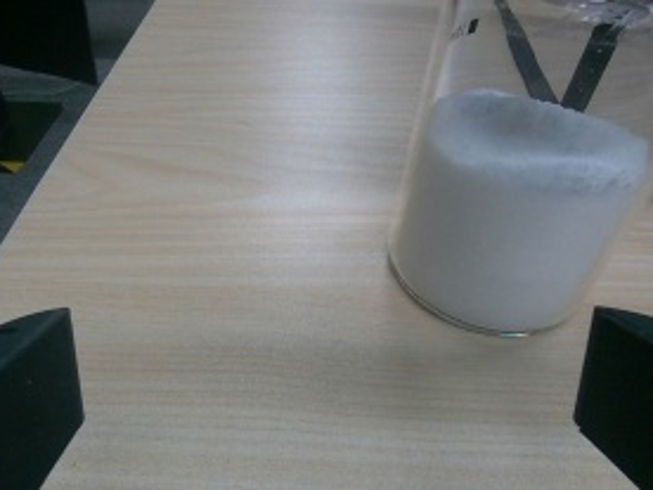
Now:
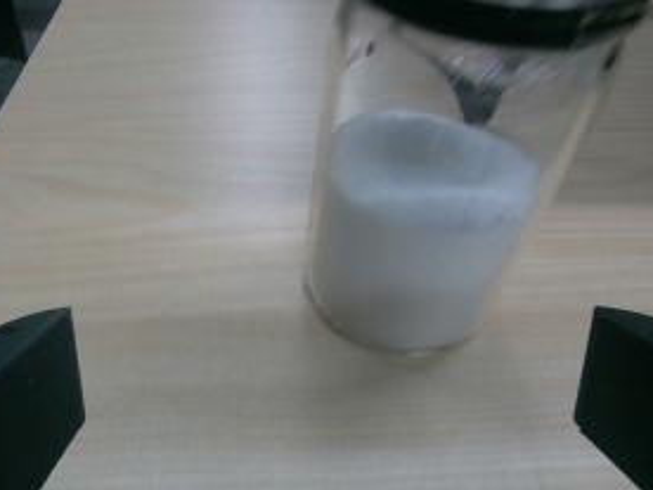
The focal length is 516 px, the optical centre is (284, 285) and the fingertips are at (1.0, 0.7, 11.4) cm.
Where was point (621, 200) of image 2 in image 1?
out of view
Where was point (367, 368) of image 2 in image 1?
[452, 345]
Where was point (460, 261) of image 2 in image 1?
[566, 228]
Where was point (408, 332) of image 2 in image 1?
[498, 310]
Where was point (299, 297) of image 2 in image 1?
[383, 275]
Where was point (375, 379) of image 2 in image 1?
[459, 357]
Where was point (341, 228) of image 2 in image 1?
[437, 194]
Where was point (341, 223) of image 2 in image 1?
[438, 189]
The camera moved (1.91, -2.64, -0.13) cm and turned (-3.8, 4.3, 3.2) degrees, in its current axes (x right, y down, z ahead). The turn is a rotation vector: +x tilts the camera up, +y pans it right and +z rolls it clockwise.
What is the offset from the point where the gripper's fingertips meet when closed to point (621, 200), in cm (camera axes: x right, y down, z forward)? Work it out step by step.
In image 1: out of view, so can't triangulate
Depth: about 27.9 cm
Right of the camera: about 18.4 cm
Down from the camera: about -4.6 cm
From the fingertips = (right, down, depth) - fingertips = (18.4, -4.6, 27.9) - (1.0, 0.7, 11.4) = (17.4, -5.3, 16.5) cm
Between the fingers? no
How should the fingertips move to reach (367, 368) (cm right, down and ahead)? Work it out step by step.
In image 1: (452, 345)
Lens distortion: small
Corrected for the turn = (452, 345) rotated by (3.8, -4.3, -3.2) degrees = (411, 301)
Disparity in y = 301 - 368 = -67 px
Pixels from centre = 301 - 285 = 16 px
Depth = (focal length * move down - pixels from centre * move ahead) / disparity = (516 * (-2.64) - 16 * (-0.13)) / (-67) = (-1362.24 - (-2.08)) / (-67) = -1360.16 / (-67) = 20.3 cm
Right of the camera = (x - centre x) * depth / focal length = (367 - 284) * 20.3 / 516 = 3.3 cm
Down from the camera = (y - centre y) * depth / focal length = (368 - 285) * 20.3 / 516 = 3.3 cm
From the fingertips = (right, down, depth) - fingertips = (3.3, 3.3, 20.3) - (1.0, 0.7, 11.4) = (2.3, 2.6, 8.9) cm
Between the fingers? no
